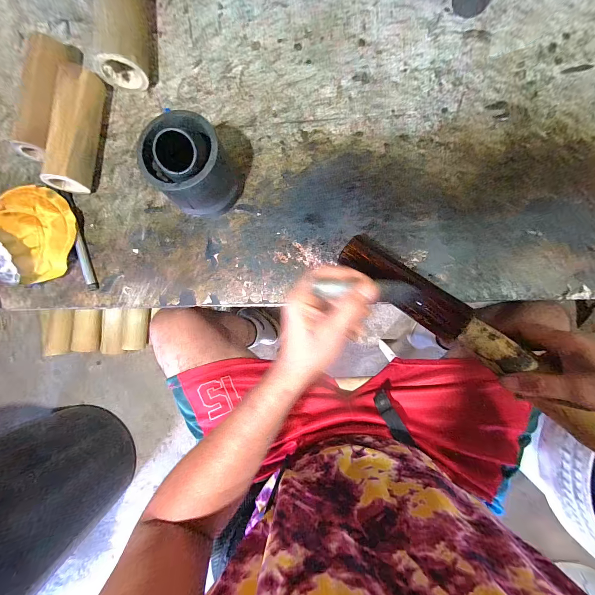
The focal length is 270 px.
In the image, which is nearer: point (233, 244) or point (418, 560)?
point (418, 560)

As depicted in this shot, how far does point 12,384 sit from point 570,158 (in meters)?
1.64

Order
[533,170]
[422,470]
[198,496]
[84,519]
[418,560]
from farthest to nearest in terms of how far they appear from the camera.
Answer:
[84,519] > [533,170] > [422,470] > [198,496] > [418,560]

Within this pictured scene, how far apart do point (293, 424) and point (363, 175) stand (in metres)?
0.40

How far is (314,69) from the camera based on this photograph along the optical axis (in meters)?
0.44

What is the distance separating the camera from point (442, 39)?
42.2 centimetres

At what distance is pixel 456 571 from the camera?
201 millimetres

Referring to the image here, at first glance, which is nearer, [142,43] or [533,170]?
[533,170]

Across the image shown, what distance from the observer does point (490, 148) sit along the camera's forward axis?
1.343 ft

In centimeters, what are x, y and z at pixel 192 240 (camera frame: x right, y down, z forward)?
(-16.6, -9.0, 43.2)

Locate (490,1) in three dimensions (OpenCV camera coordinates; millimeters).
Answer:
(291, -447, 413)

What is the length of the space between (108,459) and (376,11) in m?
1.25

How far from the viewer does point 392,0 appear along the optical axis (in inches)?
16.92

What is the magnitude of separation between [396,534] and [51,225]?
0.60 metres

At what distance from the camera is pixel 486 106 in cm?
41.6

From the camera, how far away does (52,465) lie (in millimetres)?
691

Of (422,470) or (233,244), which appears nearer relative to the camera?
(422,470)

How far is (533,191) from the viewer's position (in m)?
0.41

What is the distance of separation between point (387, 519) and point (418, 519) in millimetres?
28

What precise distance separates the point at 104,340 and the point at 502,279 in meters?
1.04

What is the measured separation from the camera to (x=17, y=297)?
0.44m

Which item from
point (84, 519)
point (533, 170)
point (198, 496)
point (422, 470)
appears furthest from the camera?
point (84, 519)

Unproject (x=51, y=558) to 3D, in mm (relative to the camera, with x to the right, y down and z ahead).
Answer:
(-626, 662, 696)
